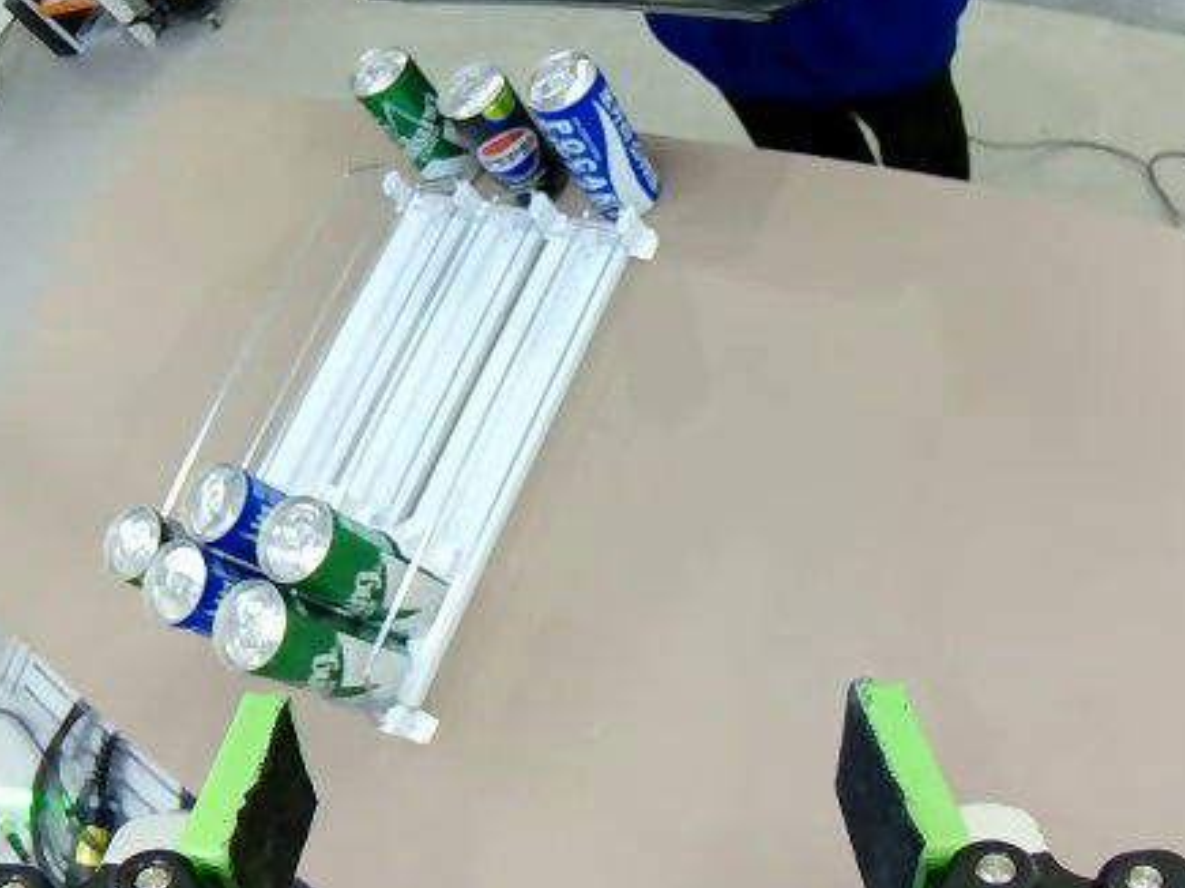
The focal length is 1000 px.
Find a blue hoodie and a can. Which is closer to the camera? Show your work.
Blue hoodie: pixel (875, 31), depth ≈ 86.9 cm
Can: pixel (573, 102), depth ≈ 61.2 cm
Comparison: 61.2 < 86.9
Closer to the camera: can
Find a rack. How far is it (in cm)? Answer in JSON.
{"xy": [420, 388], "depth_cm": 71.6}
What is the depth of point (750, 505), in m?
0.592
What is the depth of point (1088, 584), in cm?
49.4
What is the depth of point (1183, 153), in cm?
148.5
